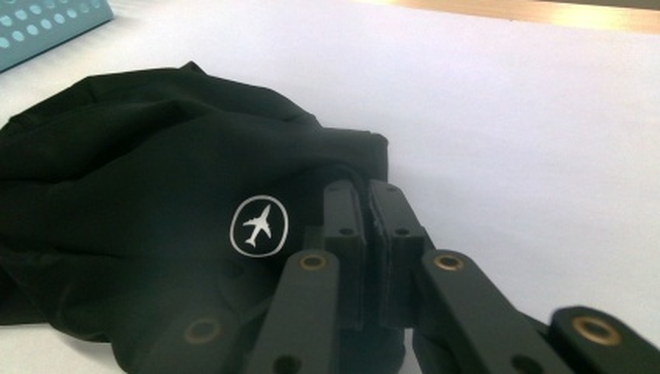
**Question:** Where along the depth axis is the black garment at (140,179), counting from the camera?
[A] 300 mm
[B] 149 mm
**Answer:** [B]

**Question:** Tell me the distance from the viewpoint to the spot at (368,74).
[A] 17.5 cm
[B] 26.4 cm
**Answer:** [B]

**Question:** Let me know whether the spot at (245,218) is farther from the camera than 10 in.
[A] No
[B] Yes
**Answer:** [A]

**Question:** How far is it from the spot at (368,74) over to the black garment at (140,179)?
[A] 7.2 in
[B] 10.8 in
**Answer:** [A]

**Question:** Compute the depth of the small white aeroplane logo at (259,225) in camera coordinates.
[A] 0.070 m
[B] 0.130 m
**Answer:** [B]

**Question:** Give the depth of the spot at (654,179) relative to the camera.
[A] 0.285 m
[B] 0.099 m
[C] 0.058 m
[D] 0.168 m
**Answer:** [D]

